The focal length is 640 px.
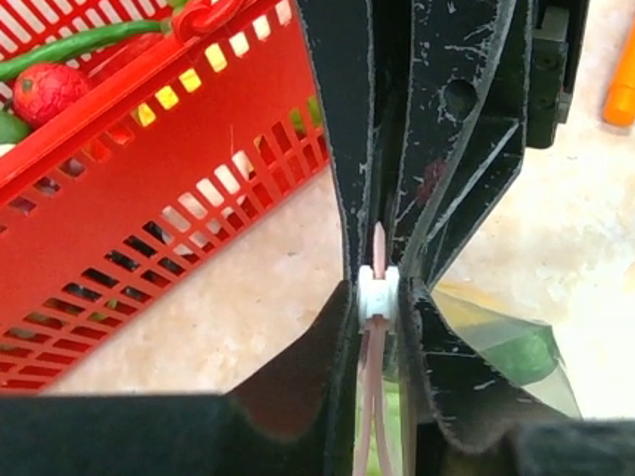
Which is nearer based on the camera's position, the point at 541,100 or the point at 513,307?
the point at 541,100

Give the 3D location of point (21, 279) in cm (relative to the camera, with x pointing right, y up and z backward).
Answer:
(-17.1, -2.4, -39.0)

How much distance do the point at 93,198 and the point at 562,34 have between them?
29.3 cm

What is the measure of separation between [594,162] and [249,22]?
30.1 cm

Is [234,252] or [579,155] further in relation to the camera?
[234,252]

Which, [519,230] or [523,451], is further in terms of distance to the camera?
[519,230]

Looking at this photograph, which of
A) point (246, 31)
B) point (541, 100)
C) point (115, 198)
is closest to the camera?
point (541, 100)

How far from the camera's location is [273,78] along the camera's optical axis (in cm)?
39.4

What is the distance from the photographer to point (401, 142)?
5.98 inches

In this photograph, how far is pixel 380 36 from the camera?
0.444 feet

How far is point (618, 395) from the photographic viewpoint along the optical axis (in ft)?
1.360

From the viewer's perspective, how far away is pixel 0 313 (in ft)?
1.321

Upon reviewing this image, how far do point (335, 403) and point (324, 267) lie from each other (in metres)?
0.423

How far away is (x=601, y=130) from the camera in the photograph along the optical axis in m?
0.489

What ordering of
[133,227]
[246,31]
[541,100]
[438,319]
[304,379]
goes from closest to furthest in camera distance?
[304,379], [438,319], [541,100], [246,31], [133,227]

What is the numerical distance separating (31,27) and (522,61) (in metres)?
0.545

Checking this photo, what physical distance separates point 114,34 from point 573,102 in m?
0.415

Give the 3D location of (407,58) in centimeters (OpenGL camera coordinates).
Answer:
(2.1, 4.1, -14.4)

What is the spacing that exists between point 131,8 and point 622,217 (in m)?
0.481

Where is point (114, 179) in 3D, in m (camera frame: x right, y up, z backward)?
(-0.114, 0.034, -0.372)

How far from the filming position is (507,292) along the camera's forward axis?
460 millimetres

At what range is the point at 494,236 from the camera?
0.478 metres

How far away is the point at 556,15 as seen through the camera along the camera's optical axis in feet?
0.496
